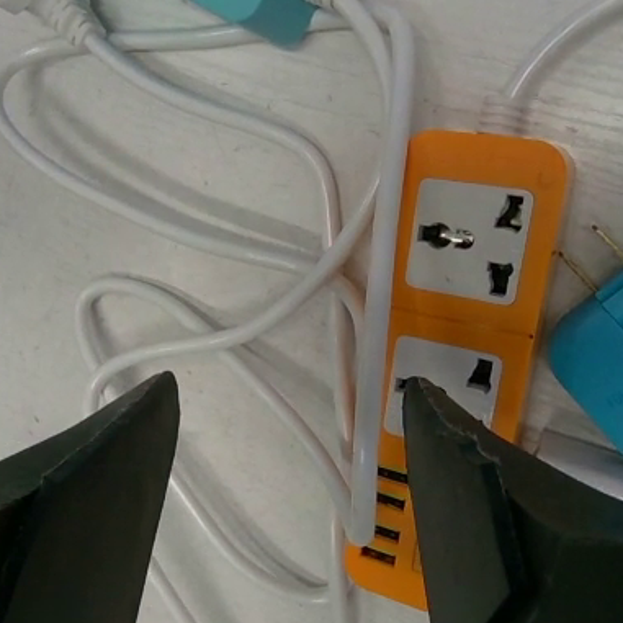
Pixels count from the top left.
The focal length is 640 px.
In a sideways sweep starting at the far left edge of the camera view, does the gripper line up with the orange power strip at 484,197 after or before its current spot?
after
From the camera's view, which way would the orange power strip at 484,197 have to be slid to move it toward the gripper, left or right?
left
